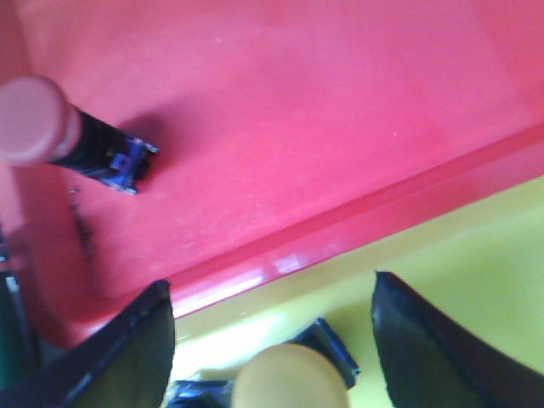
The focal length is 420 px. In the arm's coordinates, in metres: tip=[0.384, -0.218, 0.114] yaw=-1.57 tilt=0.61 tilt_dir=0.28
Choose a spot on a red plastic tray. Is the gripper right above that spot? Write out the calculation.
Red plastic tray: at (318, 127)
Where the gripper would land: (315, 299)
Error right in the picture ~ 0.006 m
Error up in the picture ~ 0.088 m
Picture right, in the arm's axes = (cos(yaw), sin(yaw)) = (cos(-1.57), sin(-1.57)) = (0.001, -1.000)
Picture up, in the arm's axes = (-sin(yaw), cos(yaw)) = (1.000, 0.001)
Move = error right * picture right + error up * picture up = 0.006 * (0.001, -1.000) + 0.088 * (1.000, 0.001) = (0.088, -0.006) m
Goal = tip + move = (0.384, -0.218) + (0.088, -0.006) = (0.472, -0.224) m
Distance to move = sqrt(0.088**2 + (-0.006)**2) = 0.088 m
Lined up (within 0.02 m)? 0.088 >= 0.02, so no
